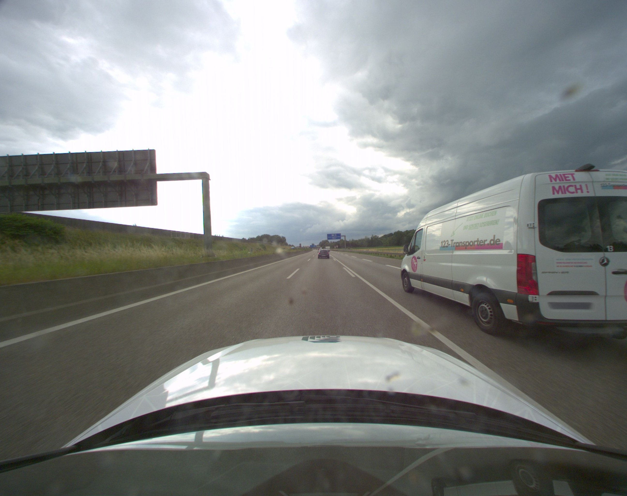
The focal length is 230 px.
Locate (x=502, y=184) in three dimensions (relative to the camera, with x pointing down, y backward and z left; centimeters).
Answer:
(-103, -395, -311)

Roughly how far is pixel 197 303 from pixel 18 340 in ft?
10.6

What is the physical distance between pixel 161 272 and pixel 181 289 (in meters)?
0.96

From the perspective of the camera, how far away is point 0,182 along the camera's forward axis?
56.2ft

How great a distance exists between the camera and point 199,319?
203 inches

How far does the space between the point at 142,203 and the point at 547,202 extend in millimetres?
22241

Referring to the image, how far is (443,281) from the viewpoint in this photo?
553 centimetres

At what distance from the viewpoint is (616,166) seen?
2.48 meters

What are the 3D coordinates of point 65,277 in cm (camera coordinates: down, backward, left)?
(78, -604, 650)

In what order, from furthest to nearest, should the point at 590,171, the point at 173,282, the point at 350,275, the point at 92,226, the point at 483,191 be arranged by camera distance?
1. the point at 92,226
2. the point at 350,275
3. the point at 173,282
4. the point at 483,191
5. the point at 590,171

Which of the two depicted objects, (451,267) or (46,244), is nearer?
(451,267)

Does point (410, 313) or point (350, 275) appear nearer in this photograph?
point (410, 313)

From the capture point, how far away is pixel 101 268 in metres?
7.22

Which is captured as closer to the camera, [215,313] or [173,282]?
[215,313]

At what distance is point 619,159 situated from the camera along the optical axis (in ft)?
8.17

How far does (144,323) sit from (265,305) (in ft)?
8.61

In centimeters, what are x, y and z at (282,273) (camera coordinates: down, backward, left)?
(168, -1500, 223)

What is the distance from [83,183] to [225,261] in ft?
42.1

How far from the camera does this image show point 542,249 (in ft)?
10.2

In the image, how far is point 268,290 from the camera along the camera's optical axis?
8.64 meters

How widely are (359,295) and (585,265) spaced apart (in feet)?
17.4

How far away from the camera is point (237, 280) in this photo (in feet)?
39.1

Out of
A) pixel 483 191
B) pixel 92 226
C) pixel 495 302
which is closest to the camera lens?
pixel 495 302
